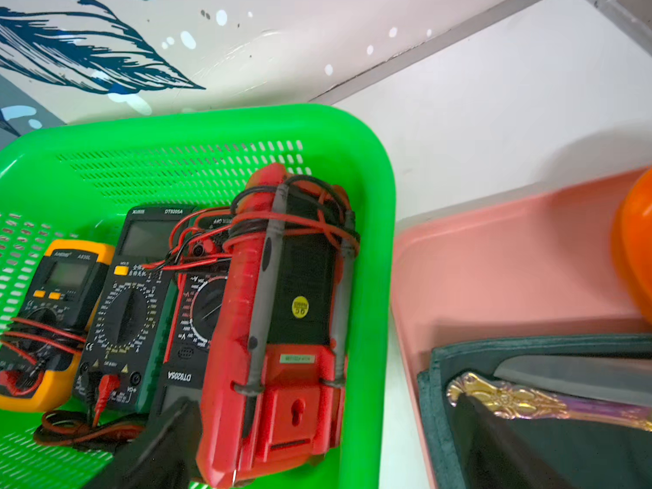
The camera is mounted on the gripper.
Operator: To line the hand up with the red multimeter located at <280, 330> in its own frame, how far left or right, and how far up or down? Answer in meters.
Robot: Aligning the claw with the red multimeter located at <280, 330> in the tool frame takes 0.025 m left and 0.023 m down.
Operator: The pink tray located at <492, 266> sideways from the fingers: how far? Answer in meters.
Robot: Roughly 0.125 m right for the pink tray located at <492, 266>.
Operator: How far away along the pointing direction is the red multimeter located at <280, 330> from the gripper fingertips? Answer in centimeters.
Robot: 6.1 cm from the fingertips.
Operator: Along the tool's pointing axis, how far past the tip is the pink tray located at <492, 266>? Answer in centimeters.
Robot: Close to 12.8 cm.
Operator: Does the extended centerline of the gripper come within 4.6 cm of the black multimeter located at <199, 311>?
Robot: nope
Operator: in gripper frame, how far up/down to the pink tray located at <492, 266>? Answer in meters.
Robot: The up/down move of the end effector in its own frame that lines it up with the pink tray located at <492, 266> is 0.024 m down.
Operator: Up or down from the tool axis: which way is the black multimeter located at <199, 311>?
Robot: In the tool frame, pointing straight at the black multimeter located at <199, 311> requires the gripper to move down.
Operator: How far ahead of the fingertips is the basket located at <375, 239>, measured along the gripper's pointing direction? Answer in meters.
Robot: 0.076 m more.
